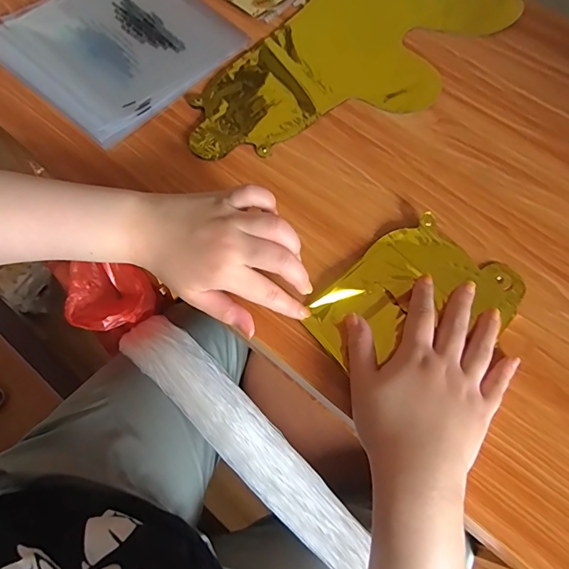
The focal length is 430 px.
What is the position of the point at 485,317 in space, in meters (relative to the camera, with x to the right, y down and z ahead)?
(0.165, 0.028, 0.362)

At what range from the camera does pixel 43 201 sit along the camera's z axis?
0.310 m

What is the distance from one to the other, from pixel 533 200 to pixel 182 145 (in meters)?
0.345

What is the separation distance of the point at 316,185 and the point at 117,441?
36.2 cm

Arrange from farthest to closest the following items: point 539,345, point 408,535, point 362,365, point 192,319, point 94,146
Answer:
point 192,319, point 94,146, point 539,345, point 362,365, point 408,535

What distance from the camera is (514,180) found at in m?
0.434

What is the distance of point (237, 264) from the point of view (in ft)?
1.033

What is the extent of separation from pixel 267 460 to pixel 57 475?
235 millimetres

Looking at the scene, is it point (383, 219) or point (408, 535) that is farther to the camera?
point (383, 219)

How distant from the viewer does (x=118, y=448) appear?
0.476 metres

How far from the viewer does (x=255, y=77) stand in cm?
46.6

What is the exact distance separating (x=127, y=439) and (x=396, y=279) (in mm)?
354

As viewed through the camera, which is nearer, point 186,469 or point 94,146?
point 94,146

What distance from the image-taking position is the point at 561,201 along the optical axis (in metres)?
0.427

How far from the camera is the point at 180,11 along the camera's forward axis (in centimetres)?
49.6

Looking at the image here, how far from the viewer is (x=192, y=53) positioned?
1.539 feet

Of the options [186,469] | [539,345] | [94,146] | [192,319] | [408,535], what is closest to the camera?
[408,535]

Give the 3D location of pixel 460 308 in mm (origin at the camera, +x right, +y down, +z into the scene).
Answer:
(142, 20, 355)

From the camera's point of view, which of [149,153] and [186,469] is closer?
[149,153]

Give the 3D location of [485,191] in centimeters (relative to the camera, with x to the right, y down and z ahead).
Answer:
(19.3, -9.0, 42.6)

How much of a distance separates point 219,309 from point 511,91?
1.330 ft

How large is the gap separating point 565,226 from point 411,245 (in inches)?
5.95

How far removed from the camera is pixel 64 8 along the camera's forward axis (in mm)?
482
